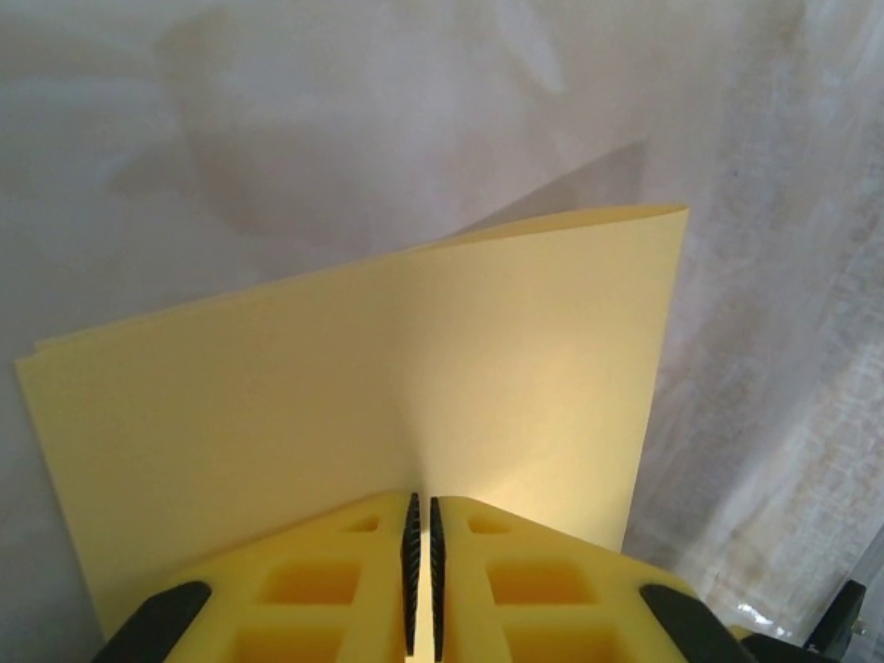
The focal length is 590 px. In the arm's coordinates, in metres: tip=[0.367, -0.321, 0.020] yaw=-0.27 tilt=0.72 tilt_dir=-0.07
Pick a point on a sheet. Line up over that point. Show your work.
Sheet: pixel (400, 378)
Where the gripper would land: (417, 517)
Offset right in the image: about -0.004 m
Offset up in the image: about 0.027 m
Image right, in the arm's axes = (cos(yaw), sin(yaw)) = (cos(-0.27), sin(-0.27)) = (0.964, -0.267)
Image up, in the arm's axes = (-sin(yaw), cos(yaw)) = (0.267, 0.964)
Move = offset right * image right + offset up * image up = -0.004 * (0.964, -0.267) + 0.027 * (0.267, 0.964) = (0.003, 0.027) m
Goal = tip + move = (0.367, -0.321) + (0.003, 0.027) = (0.370, -0.294) m
Distance to move = sqrt(0.003^2 + 0.027^2) = 0.027 m
Lined up before moving (within 0.02 m)? 0.027 >= 0.02, so no
